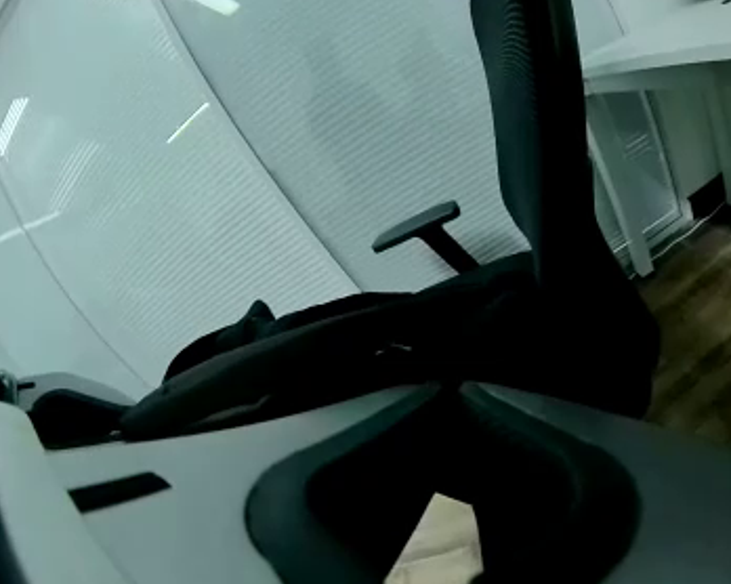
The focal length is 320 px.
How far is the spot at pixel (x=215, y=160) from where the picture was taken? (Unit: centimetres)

That's 97.3 centimetres.

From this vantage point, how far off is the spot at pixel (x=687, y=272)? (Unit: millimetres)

754 millimetres, roughly.

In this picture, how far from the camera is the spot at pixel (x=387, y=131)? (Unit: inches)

Estimated at 34.3 inches.

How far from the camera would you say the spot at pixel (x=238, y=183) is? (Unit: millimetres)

Looks like 1001 millimetres.

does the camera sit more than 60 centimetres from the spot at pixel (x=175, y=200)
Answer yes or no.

Yes

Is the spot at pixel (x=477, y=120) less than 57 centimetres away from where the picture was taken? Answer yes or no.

No

